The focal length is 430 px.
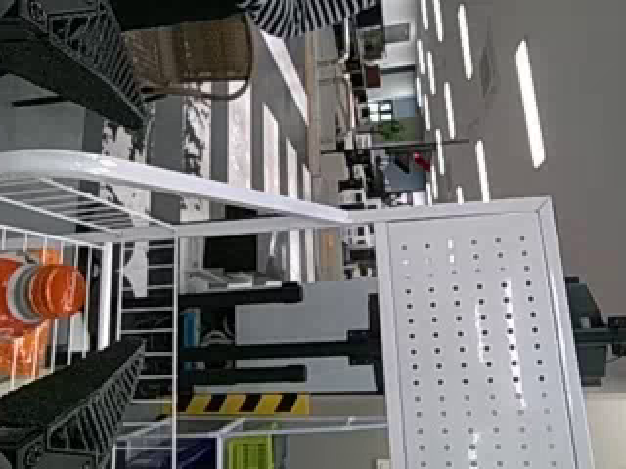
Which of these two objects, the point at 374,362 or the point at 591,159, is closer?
the point at 374,362

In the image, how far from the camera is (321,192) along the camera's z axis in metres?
7.367

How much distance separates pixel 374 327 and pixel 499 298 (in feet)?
3.182

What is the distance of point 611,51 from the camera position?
266.9 centimetres

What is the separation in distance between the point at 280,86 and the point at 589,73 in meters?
3.482

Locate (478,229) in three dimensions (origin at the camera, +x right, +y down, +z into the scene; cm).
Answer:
(17.9, -0.5, 45.9)

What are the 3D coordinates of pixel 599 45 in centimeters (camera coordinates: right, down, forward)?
(191.9, -126.6, 280.3)

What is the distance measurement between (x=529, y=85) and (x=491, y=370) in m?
4.324

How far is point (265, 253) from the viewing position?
7.323 ft

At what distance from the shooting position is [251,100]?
414.0 centimetres

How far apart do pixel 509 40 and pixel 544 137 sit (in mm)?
1476

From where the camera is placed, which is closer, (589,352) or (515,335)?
(515,335)

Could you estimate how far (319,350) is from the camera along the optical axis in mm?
1346

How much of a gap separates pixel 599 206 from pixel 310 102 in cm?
492.8

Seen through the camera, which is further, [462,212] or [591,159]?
[591,159]

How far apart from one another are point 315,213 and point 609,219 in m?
3.024

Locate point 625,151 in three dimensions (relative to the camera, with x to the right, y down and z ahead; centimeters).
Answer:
(190.3, -50.8, 255.7)

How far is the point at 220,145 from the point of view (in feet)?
10.738

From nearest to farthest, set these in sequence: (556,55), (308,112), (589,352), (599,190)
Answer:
(589,352), (599,190), (556,55), (308,112)

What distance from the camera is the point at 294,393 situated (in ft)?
6.736

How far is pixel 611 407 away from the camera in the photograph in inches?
70.81

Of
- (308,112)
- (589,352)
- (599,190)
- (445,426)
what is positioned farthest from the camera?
(308,112)

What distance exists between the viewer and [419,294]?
45.7cm
